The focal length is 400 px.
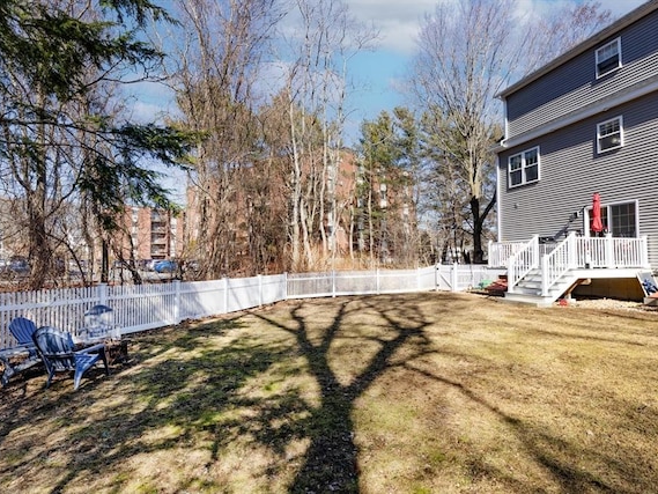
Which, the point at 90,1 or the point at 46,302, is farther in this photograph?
the point at 90,1

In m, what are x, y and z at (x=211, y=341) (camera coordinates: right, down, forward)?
(-2.33, 1.87, 7.89)

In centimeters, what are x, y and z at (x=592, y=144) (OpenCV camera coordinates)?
(876, -342, 1340)

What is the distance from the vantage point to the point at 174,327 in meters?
9.43

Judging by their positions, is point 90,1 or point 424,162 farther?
point 424,162

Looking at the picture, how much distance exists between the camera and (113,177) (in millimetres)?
6386

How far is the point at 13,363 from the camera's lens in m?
5.93

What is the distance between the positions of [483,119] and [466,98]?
171 cm

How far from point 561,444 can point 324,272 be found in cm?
1284

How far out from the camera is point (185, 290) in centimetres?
1011

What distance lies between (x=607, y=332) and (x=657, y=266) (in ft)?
19.3

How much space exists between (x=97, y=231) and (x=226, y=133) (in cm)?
546

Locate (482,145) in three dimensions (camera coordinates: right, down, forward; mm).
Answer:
(8879, -5883, 23236)

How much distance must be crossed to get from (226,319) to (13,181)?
5.52 meters

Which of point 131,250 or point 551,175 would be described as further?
point 551,175

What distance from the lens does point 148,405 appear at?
14.8 feet

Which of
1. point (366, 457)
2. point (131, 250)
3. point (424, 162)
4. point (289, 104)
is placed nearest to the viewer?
point (366, 457)

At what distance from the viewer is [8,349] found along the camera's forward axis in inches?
223

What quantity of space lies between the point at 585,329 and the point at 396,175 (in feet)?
93.7

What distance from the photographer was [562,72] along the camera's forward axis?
1476 cm

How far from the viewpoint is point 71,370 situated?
5.60m

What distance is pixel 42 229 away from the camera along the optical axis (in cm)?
799

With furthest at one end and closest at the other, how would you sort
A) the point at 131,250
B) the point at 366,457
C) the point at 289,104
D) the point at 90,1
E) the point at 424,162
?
1. the point at 424,162
2. the point at 289,104
3. the point at 131,250
4. the point at 90,1
5. the point at 366,457
